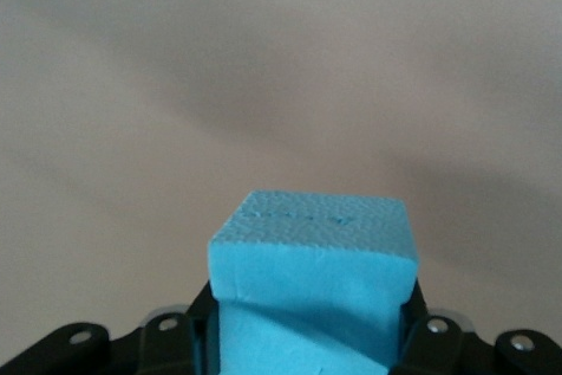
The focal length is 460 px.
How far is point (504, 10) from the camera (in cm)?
26.6
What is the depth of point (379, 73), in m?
0.292
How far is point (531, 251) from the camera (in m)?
0.317
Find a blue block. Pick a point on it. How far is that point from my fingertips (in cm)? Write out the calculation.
Where the fingertips would meet: pixel (316, 299), depth ≈ 16.4 cm
Blue block: pixel (313, 271), depth ≈ 12.2 cm
Ahead = object depth − fingertip depth = 12.2 − 16.4 = -4.2 cm
Right of the fingertips ≈ 0.2 cm
Down from the fingertips ≈ -2.3 cm
Straight-line distance = √(ahead² + right² + down²) = √((-4.2)² + 0.2² + (-2.3)²) = 4.8 cm
